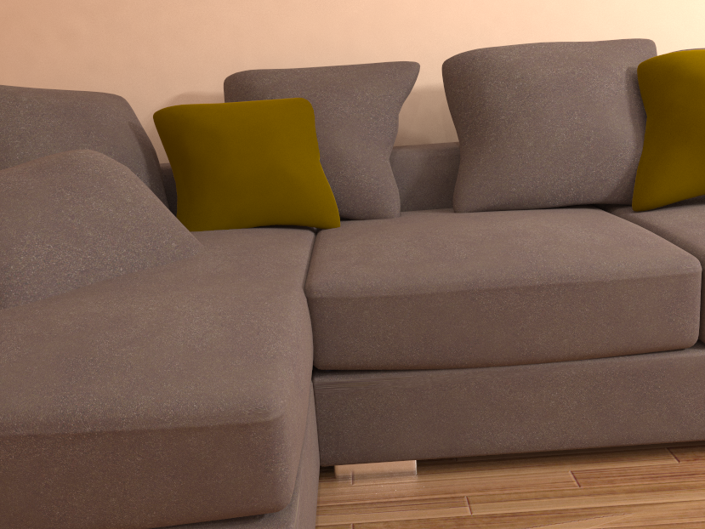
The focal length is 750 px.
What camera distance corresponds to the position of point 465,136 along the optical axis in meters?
2.66

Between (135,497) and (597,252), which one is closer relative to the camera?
(135,497)

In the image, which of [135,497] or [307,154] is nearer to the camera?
[135,497]

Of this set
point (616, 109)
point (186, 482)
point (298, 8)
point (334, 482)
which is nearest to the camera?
point (186, 482)

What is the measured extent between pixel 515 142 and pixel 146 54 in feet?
5.22

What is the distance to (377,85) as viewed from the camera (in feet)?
9.02

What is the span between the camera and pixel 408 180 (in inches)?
110

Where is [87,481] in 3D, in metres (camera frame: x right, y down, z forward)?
(-0.45, 0.37, 1.27)

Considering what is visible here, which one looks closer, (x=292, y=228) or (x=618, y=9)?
(x=292, y=228)

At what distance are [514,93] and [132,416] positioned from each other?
180 centimetres

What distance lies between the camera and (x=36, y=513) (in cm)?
129

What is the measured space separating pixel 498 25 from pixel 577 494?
6.52ft

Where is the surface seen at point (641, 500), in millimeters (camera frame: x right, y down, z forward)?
(698, 570, 1824)

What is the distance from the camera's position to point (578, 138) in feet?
8.17

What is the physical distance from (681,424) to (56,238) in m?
1.66

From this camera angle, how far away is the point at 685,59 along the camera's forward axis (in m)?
2.43

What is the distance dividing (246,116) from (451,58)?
78 cm

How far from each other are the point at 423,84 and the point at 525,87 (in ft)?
2.26

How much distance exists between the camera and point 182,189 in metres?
2.57

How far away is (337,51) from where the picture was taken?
3.12 m

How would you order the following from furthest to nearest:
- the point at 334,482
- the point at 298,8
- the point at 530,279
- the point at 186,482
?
the point at 298,8, the point at 334,482, the point at 530,279, the point at 186,482

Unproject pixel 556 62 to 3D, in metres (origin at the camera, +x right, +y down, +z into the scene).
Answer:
(0.70, -0.69, 2.59)

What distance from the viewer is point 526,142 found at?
252 centimetres
